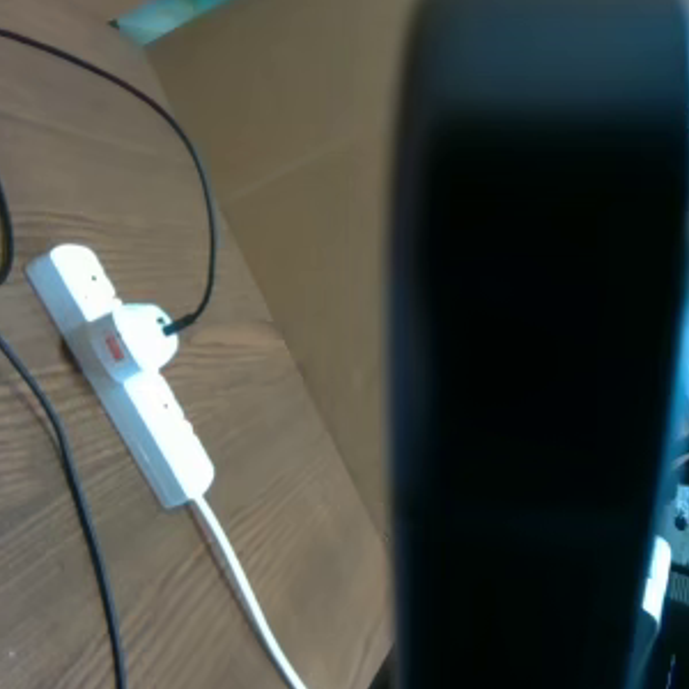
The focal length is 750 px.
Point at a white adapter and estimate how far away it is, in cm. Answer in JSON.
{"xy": [120, 345], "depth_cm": 51.6}
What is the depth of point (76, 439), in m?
0.498
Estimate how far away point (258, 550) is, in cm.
67.1
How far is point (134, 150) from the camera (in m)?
0.777
